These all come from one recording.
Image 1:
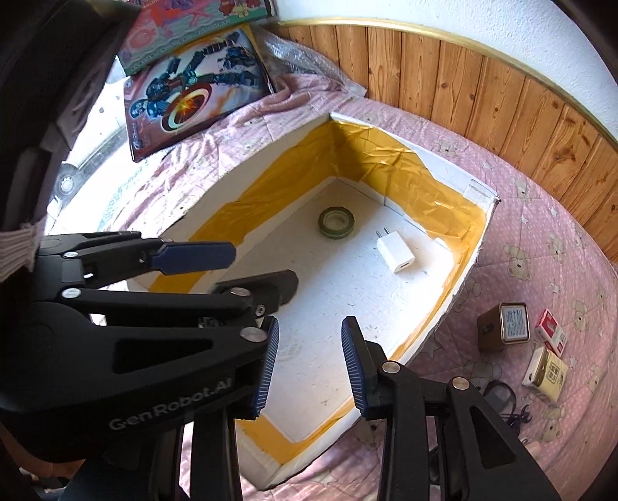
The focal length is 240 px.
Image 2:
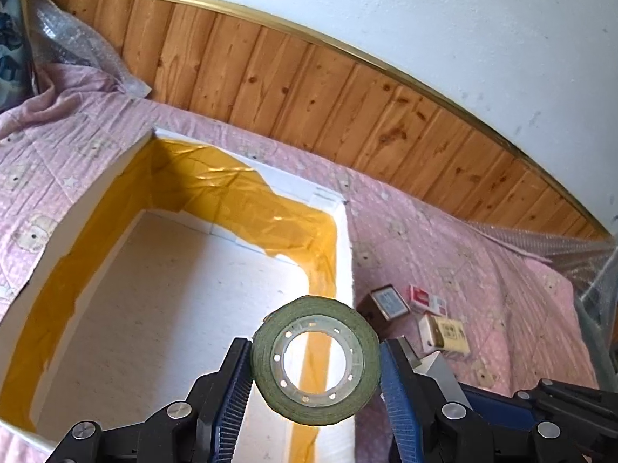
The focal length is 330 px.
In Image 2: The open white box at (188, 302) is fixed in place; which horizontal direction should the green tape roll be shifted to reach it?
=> left
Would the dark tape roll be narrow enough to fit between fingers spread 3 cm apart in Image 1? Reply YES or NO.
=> NO
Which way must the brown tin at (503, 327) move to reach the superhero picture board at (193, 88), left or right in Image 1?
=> left
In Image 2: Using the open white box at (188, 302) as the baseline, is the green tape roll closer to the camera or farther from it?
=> closer
